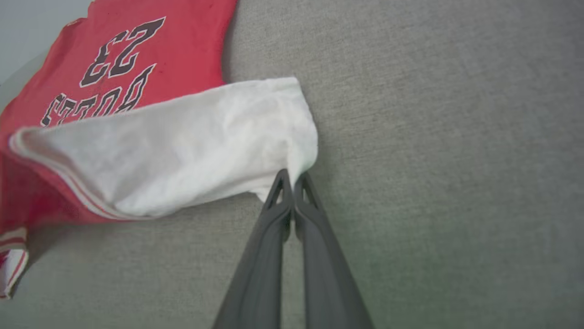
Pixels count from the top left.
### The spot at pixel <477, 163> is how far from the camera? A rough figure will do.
95 mm.

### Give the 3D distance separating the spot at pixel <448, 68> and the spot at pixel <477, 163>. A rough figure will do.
54 mm.

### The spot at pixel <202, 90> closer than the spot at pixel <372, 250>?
No.

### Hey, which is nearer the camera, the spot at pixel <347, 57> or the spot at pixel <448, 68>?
The spot at pixel <448, 68>.

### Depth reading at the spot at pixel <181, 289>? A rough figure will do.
117 mm.

